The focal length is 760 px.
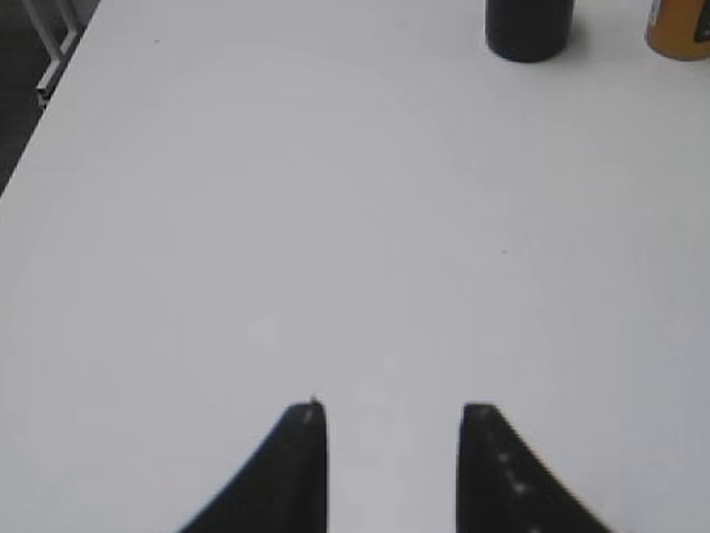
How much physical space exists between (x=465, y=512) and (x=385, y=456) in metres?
0.242

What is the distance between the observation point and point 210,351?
390 mm

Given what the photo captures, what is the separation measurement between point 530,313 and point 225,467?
0.168 m

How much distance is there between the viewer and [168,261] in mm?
433

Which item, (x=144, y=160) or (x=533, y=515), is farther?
(x=144, y=160)

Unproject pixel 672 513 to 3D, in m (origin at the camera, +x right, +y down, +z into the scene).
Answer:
(0.133, 0.104, 0.318)

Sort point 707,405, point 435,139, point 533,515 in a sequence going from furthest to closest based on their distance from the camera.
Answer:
point 435,139
point 707,405
point 533,515

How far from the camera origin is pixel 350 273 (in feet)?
1.361

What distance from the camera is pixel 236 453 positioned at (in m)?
0.353

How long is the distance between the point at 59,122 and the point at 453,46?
27.9 cm

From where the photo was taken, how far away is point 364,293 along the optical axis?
406mm

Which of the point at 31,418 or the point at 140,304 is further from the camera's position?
the point at 140,304

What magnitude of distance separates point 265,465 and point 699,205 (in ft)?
1.286

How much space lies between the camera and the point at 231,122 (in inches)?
19.96

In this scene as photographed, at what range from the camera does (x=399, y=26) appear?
56.2 cm

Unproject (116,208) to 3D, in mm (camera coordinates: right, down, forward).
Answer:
(-145, -35, 464)

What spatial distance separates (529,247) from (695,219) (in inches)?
3.70

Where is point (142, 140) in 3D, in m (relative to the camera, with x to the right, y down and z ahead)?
(-0.140, -0.083, 0.502)

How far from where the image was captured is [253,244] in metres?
0.435

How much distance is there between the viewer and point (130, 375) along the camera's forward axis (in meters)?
0.386

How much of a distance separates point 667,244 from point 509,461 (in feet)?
1.140

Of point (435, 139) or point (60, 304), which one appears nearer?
point (60, 304)

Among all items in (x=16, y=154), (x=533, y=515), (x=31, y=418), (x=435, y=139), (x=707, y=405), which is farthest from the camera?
(x=16, y=154)
